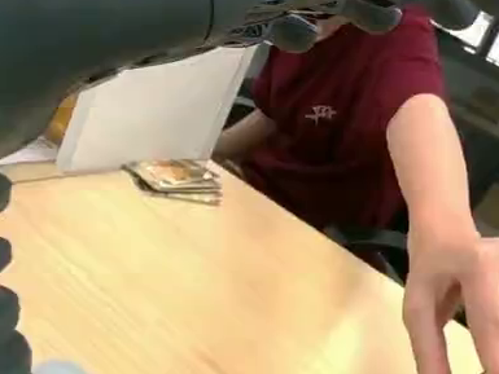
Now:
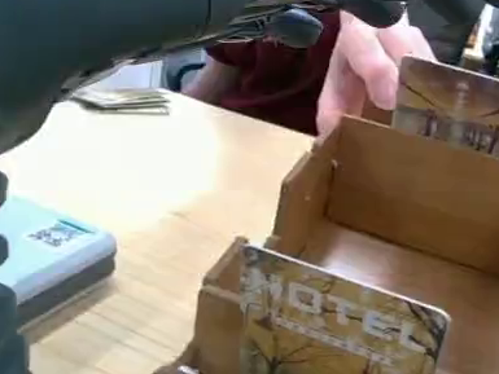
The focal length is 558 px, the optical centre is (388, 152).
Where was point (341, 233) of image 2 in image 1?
out of view
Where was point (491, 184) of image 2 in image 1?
out of view
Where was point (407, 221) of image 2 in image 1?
out of view
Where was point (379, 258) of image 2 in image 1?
out of view
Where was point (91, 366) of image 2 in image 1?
out of view
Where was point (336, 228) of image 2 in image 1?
out of view
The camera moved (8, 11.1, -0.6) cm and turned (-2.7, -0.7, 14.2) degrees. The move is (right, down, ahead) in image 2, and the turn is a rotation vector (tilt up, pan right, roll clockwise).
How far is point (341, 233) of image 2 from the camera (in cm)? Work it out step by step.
Same point in image 1: out of view, so can't triangulate
Depth ≈ 27.1 cm
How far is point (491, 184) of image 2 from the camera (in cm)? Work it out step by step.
Same point in image 1: out of view, so can't triangulate
Depth ≈ 24.6 cm
